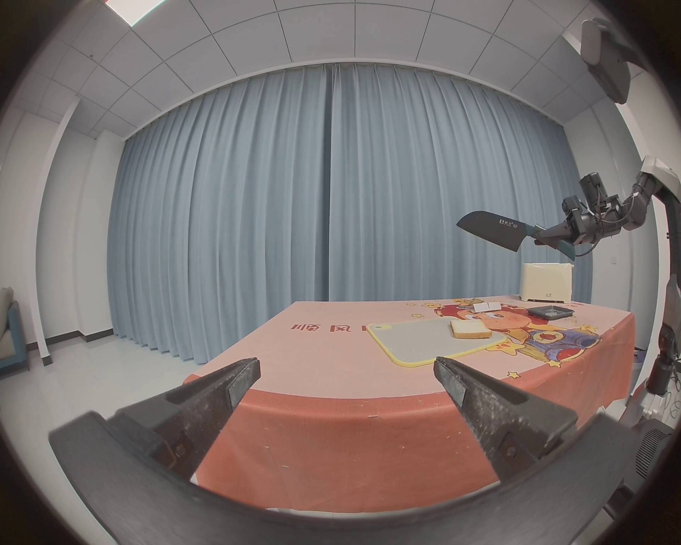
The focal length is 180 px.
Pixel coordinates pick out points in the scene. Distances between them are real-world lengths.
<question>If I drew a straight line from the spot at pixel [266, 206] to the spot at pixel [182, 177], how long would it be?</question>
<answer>1.058 m</answer>
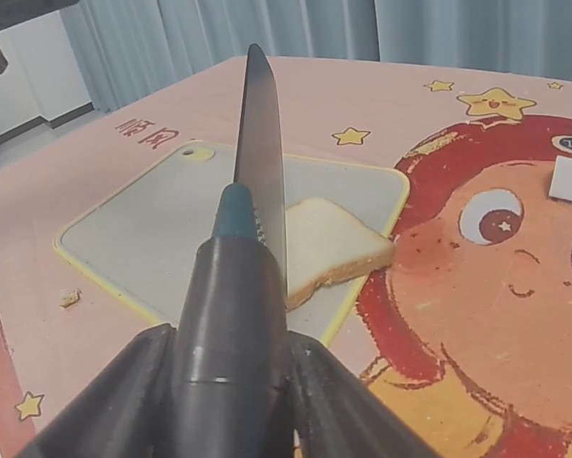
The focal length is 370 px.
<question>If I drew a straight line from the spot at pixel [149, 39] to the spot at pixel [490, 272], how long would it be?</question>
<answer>2.132 m</answer>
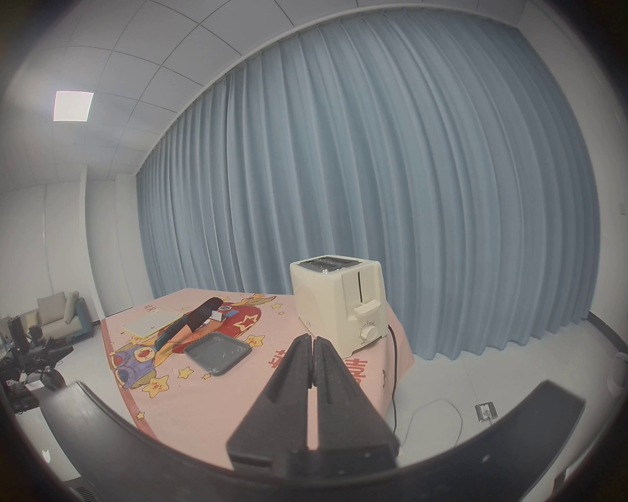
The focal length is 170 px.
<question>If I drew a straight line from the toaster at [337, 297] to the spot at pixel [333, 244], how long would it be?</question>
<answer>0.771 m</answer>
